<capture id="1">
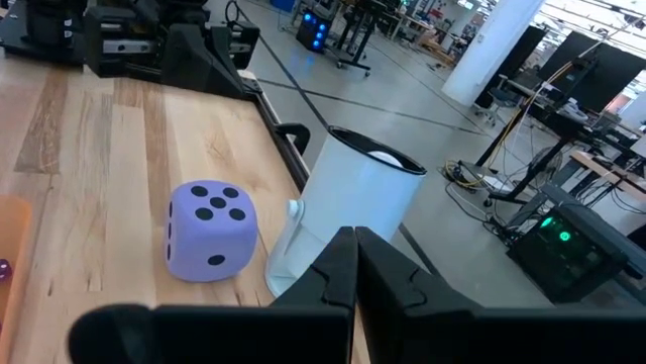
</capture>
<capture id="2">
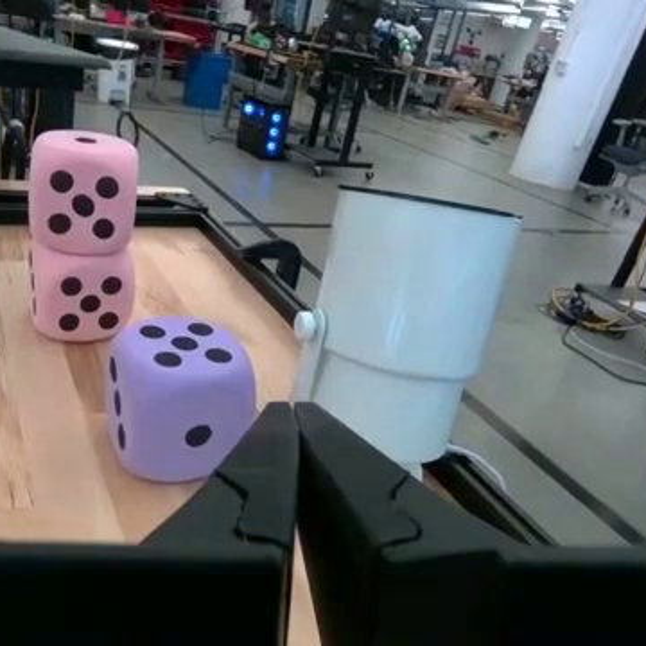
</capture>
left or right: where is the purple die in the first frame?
Left.
